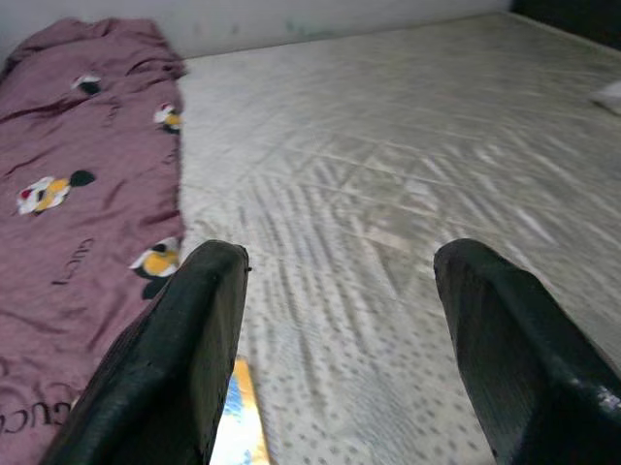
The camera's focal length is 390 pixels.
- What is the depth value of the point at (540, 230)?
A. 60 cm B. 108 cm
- A
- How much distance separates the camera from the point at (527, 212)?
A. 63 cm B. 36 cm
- A
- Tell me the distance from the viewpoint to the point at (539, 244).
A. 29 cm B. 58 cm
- B
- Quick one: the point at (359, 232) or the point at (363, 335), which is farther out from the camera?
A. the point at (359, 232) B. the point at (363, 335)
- A
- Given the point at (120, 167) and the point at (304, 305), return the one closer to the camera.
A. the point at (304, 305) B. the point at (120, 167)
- A
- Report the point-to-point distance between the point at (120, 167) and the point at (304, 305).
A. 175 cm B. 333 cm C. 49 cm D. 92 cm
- C
